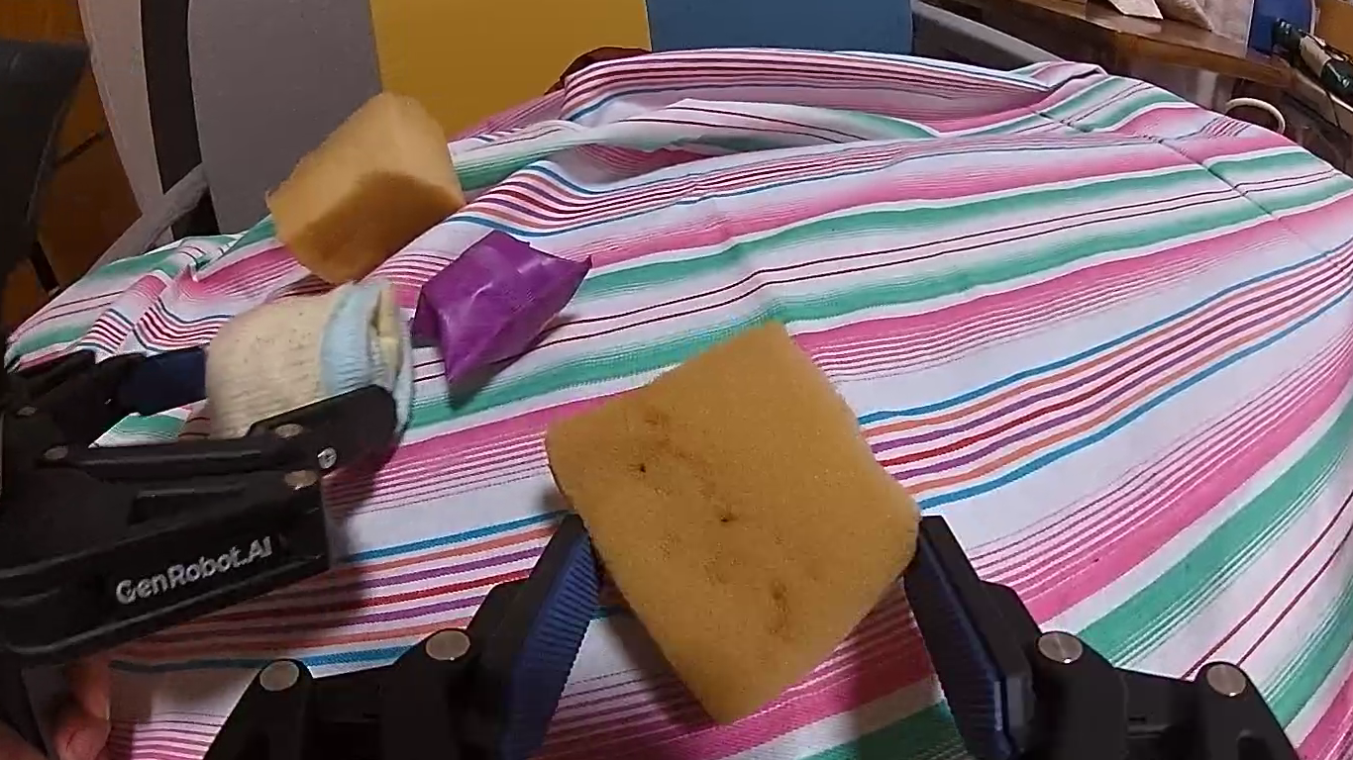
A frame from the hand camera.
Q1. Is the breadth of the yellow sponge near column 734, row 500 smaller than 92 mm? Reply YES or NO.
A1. YES

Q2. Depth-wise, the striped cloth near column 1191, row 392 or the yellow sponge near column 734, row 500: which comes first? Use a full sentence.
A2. Weighing the striped cloth near column 1191, row 392 against the yellow sponge near column 734, row 500 for camera distance, the nearer is the yellow sponge.

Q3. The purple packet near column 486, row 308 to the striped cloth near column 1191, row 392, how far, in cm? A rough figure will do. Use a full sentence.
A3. The estimated distance from the striped cloth near column 1191, row 392 to the purple packet near column 486, row 308 is 23 cm.

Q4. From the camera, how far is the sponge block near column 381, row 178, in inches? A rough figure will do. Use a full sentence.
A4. Relative to the camera, the sponge block near column 381, row 178 sits at a depth of 8 in.

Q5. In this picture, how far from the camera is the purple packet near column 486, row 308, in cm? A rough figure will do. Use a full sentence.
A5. The camera sees the purple packet near column 486, row 308 at a depth of 17 cm.

